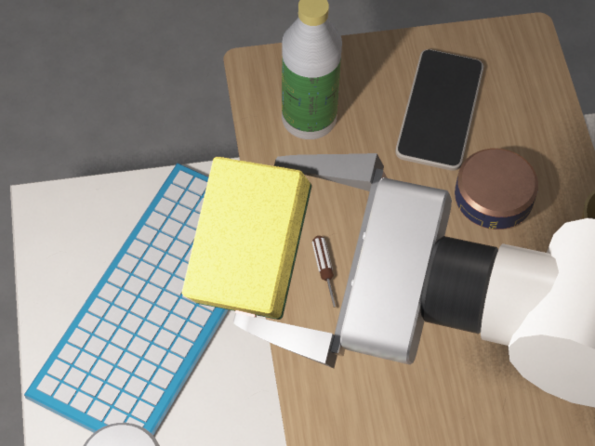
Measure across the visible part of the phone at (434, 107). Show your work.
True size ≈ 7.2 cm
Opposite edges: (408, 102), (471, 116)
Size in pixels = √((471 - 408)² + (116 - 102)²) = 65 px
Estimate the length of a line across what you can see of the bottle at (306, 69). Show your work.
True size ≈ 6.0 cm
Opposite edges: (282, 69), (339, 69)
Size in pixels = 339 - 282 = 57 px
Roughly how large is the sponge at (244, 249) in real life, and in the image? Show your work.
True size ≈ 10.7 cm
Opposite edges: (231, 310), (263, 165)
Size in pixels = √((263 - 231)² + (310 - 165)²) = 148 px
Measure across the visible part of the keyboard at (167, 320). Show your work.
True size ≈ 13.2 cm
Opposite edges: (101, 277), (205, 345)
Size in pixels = √((205 - 101)² + (345 - 277)²) = 124 px
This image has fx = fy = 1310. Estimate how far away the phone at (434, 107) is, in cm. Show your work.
Depth = focal length · true size / size in pixels = 1310 · 7.2 / 65 = 145.1 cm
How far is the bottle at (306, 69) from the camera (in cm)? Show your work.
Depth = focal length · true size / size in pixels = 1310 · 6.0 / 57 = 137.9 cm
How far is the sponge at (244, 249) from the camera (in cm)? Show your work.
Depth = focal length · true size / size in pixels = 1310 · 10.7 / 148 = 94.7 cm
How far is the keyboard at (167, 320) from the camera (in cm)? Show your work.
Depth = focal length · true size / size in pixels = 1310 · 13.2 / 124 = 139.5 cm
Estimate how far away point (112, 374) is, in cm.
127.9
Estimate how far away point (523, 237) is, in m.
1.38
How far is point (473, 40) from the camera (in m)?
1.51
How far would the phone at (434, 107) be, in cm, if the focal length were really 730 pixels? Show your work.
Depth = focal length · true size / size in pixels = 730 · 7.2 / 65 = 80.9 cm
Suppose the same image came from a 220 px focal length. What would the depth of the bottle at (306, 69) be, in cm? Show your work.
Depth = focal length · true size / size in pixels = 220 · 6.0 / 57 = 23.2 cm
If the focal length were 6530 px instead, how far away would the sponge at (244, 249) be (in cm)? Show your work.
Depth = focal length · true size / size in pixels = 6530 · 10.7 / 148 = 472.1 cm
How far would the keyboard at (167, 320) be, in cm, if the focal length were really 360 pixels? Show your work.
Depth = focal length · true size / size in pixels = 360 · 13.2 / 124 = 38.3 cm
